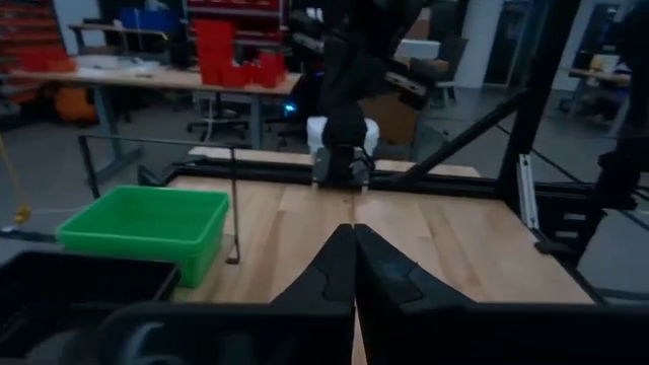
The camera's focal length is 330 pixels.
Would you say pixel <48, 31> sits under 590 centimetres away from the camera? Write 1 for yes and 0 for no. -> 1
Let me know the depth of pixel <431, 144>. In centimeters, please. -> 362 centimetres.
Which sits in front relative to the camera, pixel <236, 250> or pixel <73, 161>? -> Pixel <236, 250>.
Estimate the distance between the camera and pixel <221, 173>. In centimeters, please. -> 74 centimetres.
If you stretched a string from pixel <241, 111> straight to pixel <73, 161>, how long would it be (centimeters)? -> 172 centimetres.
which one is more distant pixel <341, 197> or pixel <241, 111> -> Pixel <241, 111>.
